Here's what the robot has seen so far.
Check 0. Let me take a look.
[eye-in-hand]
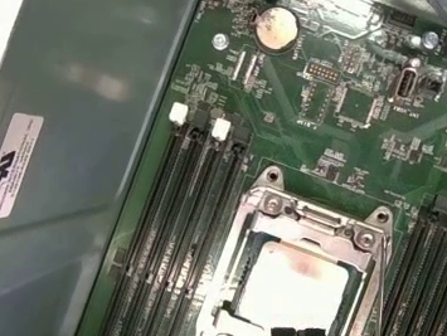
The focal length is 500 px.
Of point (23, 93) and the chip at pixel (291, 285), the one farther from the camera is the chip at pixel (291, 285).
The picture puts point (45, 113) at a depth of 0.145 m.
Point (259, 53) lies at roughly 0.239 m from the camera.
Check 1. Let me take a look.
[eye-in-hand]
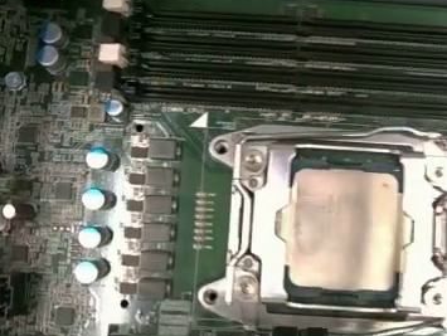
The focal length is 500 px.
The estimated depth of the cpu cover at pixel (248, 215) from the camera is 0.184 m.
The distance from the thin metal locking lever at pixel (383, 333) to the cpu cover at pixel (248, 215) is 0.066 m.
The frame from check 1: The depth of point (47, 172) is 0.196 m.
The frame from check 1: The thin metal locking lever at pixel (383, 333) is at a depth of 0.179 m.
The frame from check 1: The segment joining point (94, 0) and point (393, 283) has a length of 0.158 m.
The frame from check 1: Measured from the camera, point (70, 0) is 0.202 m away.
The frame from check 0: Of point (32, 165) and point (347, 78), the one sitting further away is point (347, 78).
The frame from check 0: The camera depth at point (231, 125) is 0.233 m.
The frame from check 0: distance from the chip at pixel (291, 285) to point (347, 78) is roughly 0.101 m
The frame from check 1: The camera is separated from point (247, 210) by 0.184 m.
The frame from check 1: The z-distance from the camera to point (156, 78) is 0.195 m.
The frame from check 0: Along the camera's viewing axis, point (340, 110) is 0.235 m out.
